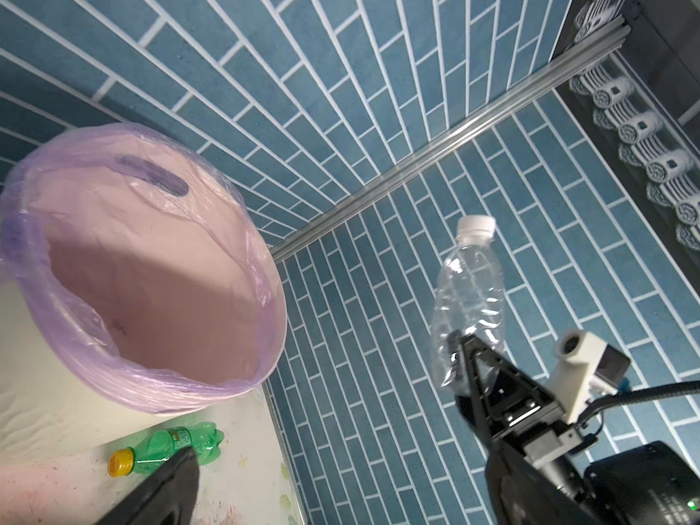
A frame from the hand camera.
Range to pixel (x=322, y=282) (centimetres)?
76.6cm
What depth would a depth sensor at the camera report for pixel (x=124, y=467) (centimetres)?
36.0cm
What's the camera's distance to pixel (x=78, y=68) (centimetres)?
29.7cm
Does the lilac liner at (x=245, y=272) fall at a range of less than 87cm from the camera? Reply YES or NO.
YES
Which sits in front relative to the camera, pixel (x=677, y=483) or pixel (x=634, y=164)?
pixel (x=677, y=483)
